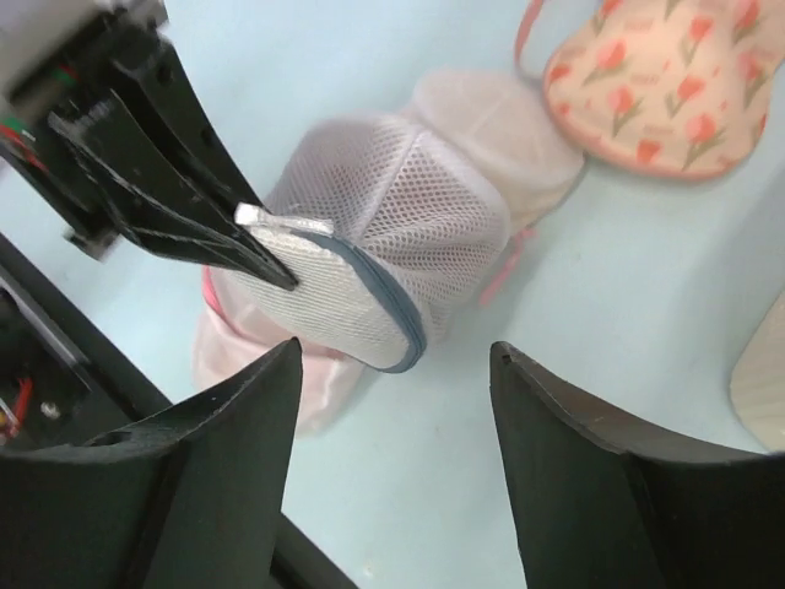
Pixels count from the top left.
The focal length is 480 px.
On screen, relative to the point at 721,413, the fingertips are higher.
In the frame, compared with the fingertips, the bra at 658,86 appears higher.
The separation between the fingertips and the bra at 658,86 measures 14.8in.
